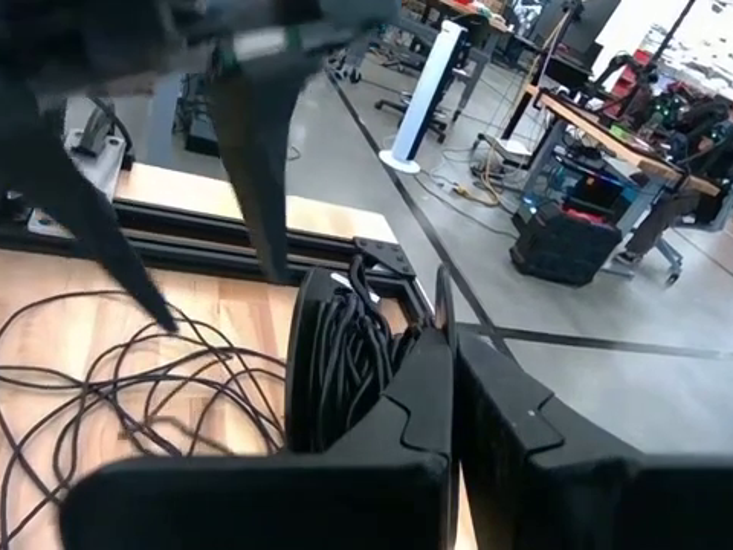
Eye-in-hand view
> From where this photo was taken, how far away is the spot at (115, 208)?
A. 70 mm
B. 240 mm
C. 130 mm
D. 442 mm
D. 442 mm
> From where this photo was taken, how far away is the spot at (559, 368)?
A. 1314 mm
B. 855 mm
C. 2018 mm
C. 2018 mm
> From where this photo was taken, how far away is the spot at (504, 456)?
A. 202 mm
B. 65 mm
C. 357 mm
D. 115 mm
B. 65 mm
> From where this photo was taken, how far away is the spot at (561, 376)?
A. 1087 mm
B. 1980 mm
B. 1980 mm
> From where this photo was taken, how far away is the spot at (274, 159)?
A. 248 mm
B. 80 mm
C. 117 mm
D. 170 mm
D. 170 mm
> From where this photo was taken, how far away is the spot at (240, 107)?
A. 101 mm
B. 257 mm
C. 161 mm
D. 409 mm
C. 161 mm
